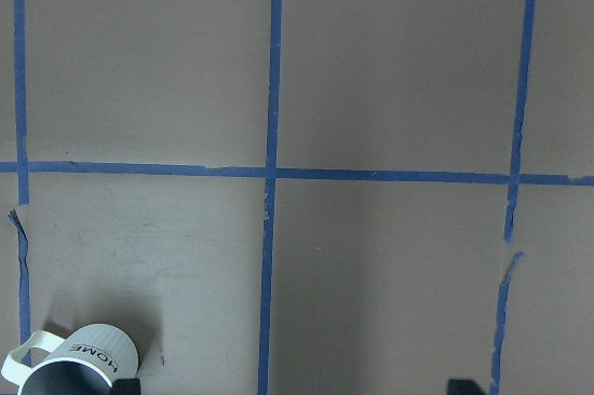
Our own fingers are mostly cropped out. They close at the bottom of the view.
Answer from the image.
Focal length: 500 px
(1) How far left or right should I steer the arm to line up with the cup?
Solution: 0.192 m to the left.
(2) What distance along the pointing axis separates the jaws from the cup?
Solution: About 0.299 m.
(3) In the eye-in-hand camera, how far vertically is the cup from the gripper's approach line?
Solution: 0.145 m down.
